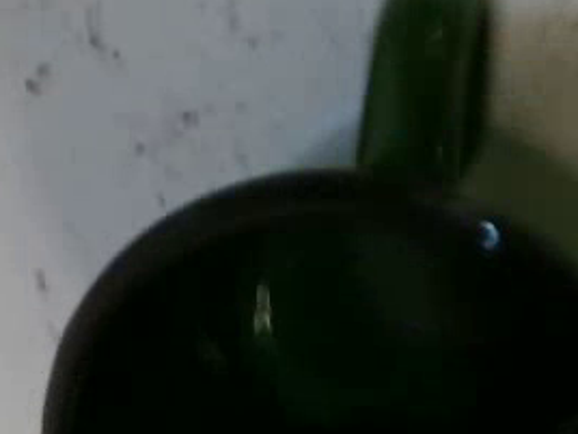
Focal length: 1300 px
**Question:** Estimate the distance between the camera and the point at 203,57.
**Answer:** The point at 203,57 lies at roughly 24.6 cm from the camera.

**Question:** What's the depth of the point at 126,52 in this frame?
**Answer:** The camera depth at the point at 126,52 is 25.1 cm.

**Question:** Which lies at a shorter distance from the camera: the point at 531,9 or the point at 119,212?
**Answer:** Of the point at 531,9 and the point at 119,212, the one in front from the camera's view is the point at 531,9.

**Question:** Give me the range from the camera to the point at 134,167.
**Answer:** The range from the camera to the point at 134,167 is 25.8 cm.

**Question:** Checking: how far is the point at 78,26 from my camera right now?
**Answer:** From where the picture was taken, the point at 78,26 is about 25.2 cm away.

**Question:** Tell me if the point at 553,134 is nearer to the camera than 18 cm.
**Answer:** No.

